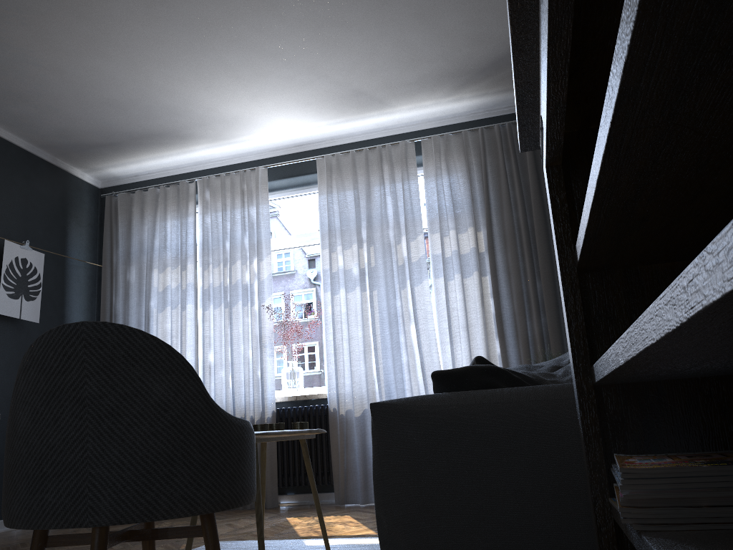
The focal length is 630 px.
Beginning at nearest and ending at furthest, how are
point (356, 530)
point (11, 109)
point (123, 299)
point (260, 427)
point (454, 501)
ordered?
point (454, 501) < point (260, 427) < point (356, 530) < point (11, 109) < point (123, 299)

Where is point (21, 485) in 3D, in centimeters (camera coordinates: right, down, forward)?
(-80, 47, 147)

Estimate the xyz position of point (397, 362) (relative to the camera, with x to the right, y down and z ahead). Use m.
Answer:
(0.23, 0.57, 4.73)

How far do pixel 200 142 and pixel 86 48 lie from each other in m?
1.45

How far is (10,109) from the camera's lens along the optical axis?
4669mm

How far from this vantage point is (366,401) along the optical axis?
480cm

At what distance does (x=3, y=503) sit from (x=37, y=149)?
4499 mm

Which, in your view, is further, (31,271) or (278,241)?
(278,241)

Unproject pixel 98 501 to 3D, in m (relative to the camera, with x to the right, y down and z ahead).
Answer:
(-0.60, 0.48, 1.42)

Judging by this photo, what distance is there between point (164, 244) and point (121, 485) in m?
4.36

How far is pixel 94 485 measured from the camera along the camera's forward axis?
4.67 feet

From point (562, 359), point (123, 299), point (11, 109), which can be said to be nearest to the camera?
point (562, 359)

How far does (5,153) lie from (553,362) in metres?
4.71

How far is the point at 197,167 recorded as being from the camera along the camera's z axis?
5.81 m

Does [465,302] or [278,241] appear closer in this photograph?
[465,302]

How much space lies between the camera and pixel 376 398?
477 cm

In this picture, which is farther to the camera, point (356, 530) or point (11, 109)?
point (11, 109)

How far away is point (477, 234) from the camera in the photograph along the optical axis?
4.79 metres

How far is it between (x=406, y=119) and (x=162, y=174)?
2336mm

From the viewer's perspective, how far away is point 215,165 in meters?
5.76

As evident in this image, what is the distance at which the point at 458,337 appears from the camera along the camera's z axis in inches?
184

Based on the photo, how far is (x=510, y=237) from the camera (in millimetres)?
4720

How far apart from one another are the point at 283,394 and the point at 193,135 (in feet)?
7.41
